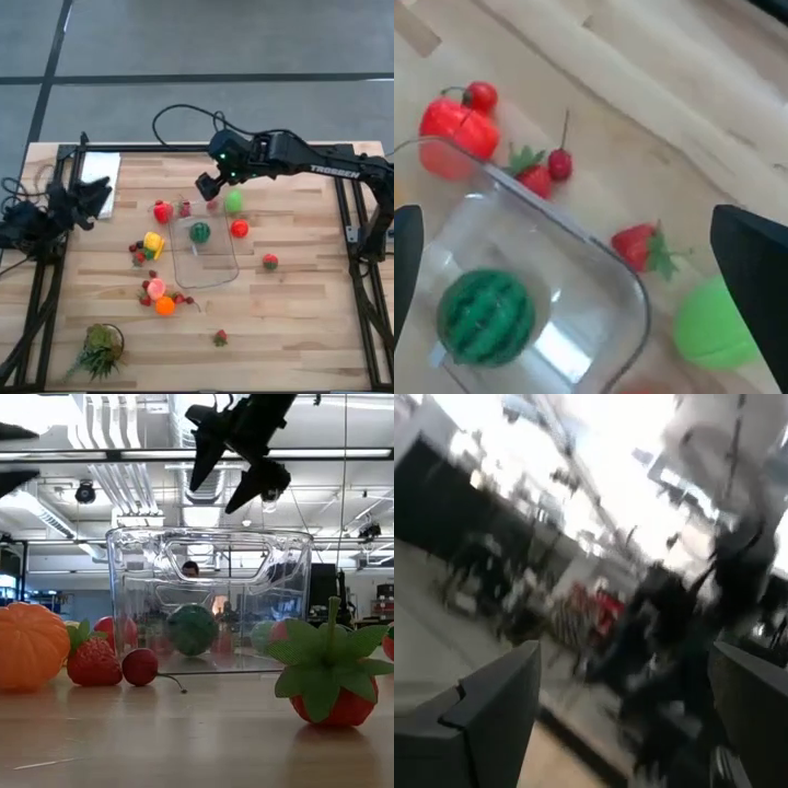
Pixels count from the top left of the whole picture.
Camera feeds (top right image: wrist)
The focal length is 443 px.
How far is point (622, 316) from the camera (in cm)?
30.4
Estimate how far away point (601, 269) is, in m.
0.314
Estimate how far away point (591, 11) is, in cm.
36.8
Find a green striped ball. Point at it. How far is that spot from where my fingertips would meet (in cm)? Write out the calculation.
Where the fingertips would meet: pixel (582, 223), depth ≈ 10.9 cm
Green striped ball: pixel (486, 312), depth ≈ 26.5 cm
Ahead = object depth - fingertip depth = 26.5 - 10.9 = 15.6 cm
Right of the fingertips ≈ -4.2 cm
Down from the fingertips ≈ 8.0 cm
Straight-line distance = sqrt(ahead^2 + right^2 + down^2) = sqrt(15.6^2 + (-4.2)^2 + 8.0^2) = 18.0 cm
